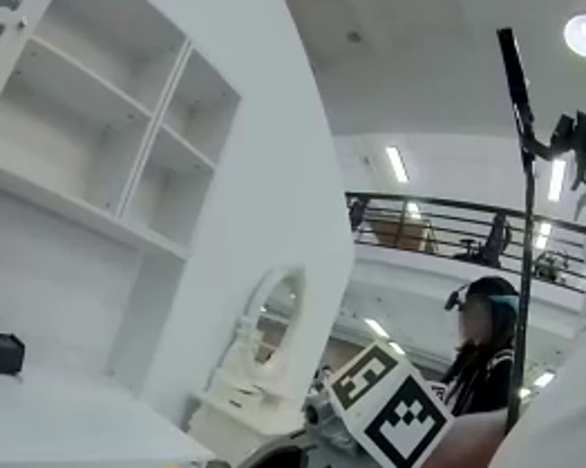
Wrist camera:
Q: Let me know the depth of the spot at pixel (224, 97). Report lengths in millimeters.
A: approximately 1299mm
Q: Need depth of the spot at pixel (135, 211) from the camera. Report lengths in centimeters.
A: approximately 115cm
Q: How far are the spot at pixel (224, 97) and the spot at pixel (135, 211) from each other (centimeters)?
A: approximately 54cm
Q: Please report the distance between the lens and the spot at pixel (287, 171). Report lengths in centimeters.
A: approximately 198cm
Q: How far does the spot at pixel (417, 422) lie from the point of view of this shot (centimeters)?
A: approximately 21cm
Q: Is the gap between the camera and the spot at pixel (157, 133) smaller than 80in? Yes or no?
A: yes
